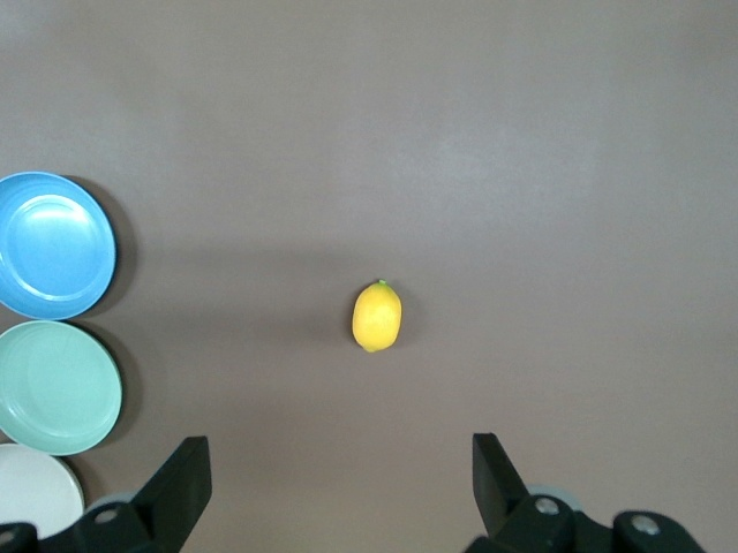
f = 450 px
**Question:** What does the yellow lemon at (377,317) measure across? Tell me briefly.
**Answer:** 6cm, roughly.

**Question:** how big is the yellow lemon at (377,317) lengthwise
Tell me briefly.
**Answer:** About 9cm.

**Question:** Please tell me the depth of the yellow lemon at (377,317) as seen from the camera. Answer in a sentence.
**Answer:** I'd estimate 54cm.

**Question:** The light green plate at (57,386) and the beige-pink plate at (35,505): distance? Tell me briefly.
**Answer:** About 20cm apart.

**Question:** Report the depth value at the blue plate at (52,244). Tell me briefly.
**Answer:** 60cm or so.

